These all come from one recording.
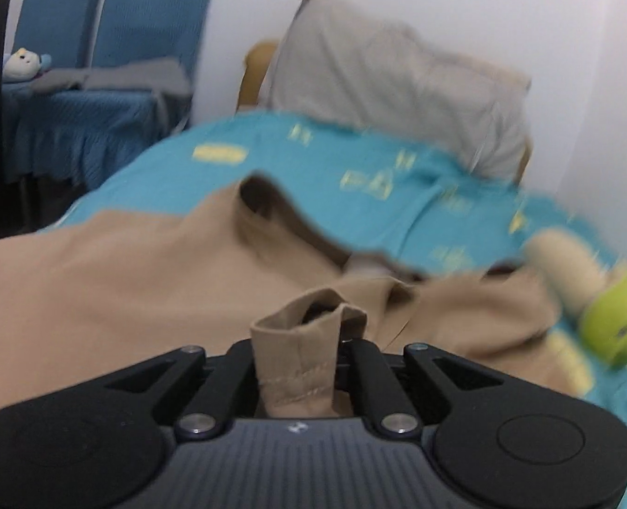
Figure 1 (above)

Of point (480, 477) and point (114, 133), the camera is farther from point (114, 133).
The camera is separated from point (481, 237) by 41.2 cm.
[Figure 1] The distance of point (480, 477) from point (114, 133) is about 80.4 cm.
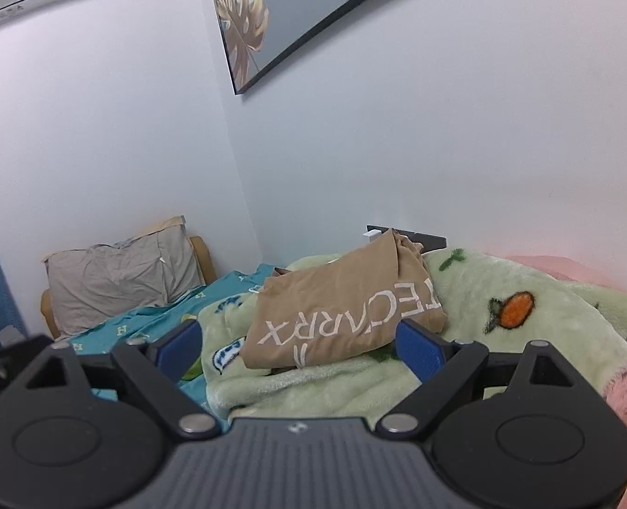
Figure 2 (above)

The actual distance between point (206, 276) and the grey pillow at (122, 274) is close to 37.2 cm.
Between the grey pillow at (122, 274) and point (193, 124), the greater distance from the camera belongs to point (193, 124).
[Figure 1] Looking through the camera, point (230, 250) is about 21.6 cm away.
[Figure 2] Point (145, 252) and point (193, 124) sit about 62.3 cm from each other.
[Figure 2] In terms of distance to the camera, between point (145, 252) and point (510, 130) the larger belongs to point (145, 252).
